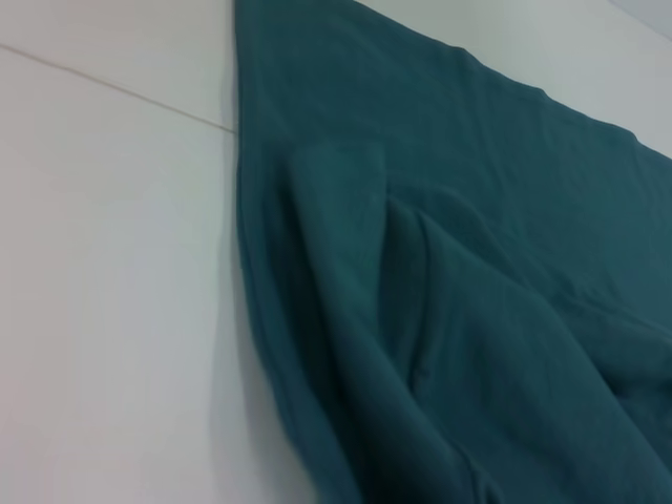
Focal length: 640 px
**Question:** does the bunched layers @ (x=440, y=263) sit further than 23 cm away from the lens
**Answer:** Yes

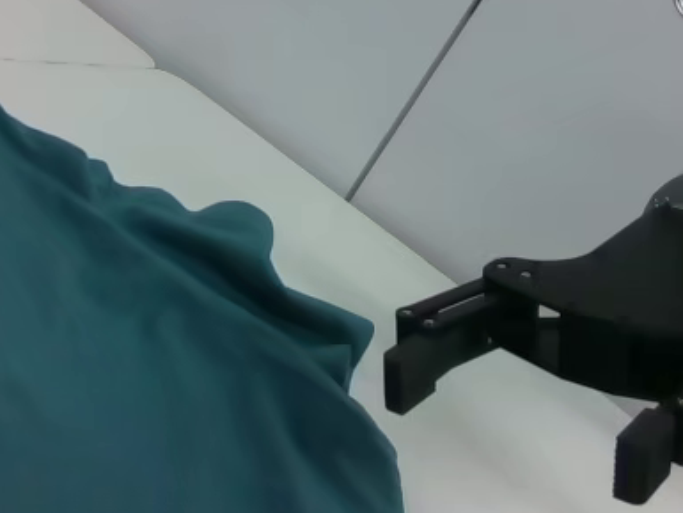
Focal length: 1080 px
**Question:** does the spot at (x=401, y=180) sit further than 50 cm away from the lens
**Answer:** Yes

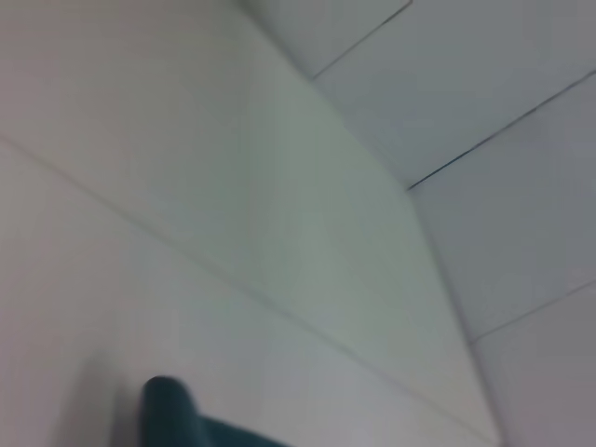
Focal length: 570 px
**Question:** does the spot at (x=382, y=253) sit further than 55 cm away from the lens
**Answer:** Yes

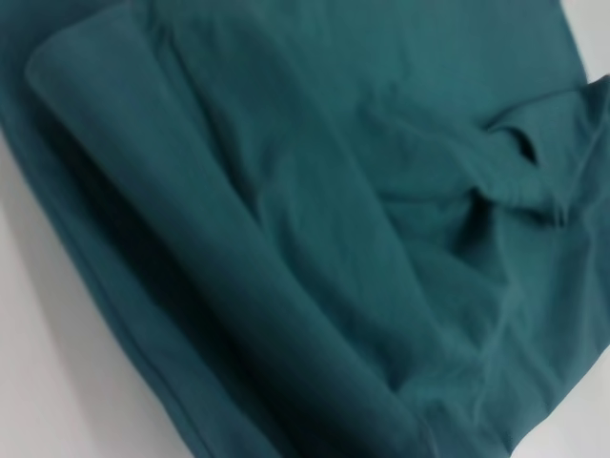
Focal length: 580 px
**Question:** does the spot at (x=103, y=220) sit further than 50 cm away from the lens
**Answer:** No

